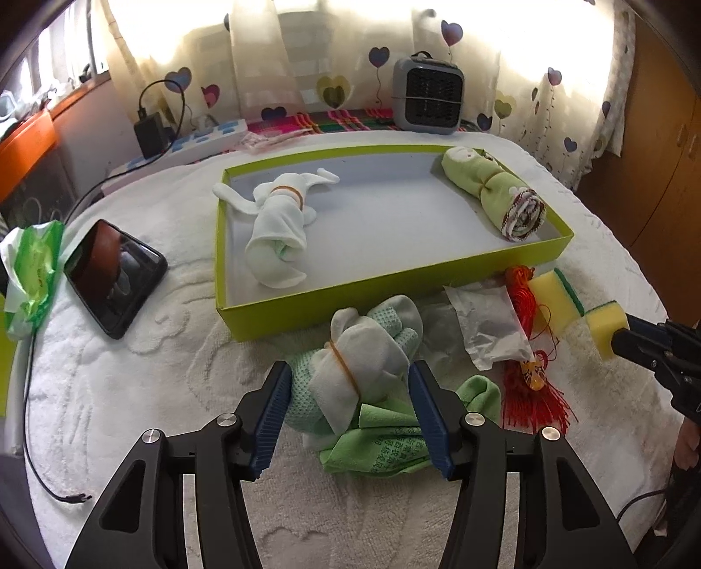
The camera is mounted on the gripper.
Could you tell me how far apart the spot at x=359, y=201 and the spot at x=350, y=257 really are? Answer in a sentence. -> They're about 66 millimetres apart.
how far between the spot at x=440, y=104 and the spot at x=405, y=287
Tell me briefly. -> ~364 millimetres
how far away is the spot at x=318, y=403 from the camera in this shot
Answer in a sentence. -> It's 105 millimetres away.
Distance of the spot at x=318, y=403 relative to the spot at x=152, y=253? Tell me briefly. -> Best guess: 174 millimetres.
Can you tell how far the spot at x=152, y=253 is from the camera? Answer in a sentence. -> It's 168 millimetres away.
